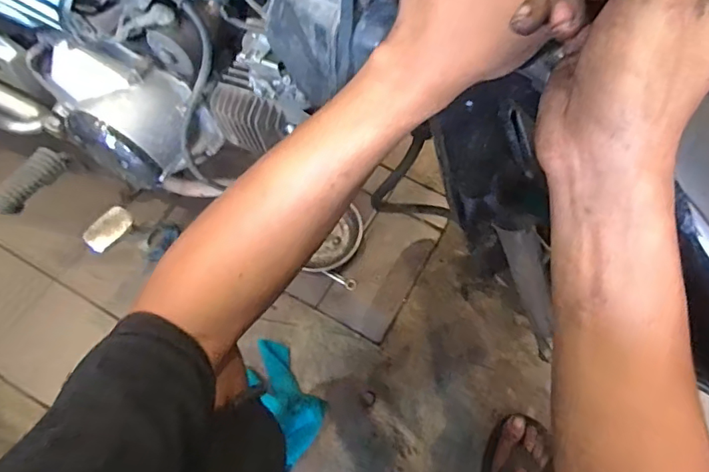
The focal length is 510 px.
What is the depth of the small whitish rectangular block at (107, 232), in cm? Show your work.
Opposite edges: (87, 247), (129, 211)
Real size ≈ 6.4 cm
Size in the image = √((129 - 87)² + (247 - 211)²) = 55 px
Depth = focal length × real size / size in the image = 510 × 6.4 / 55 = 59.3 cm
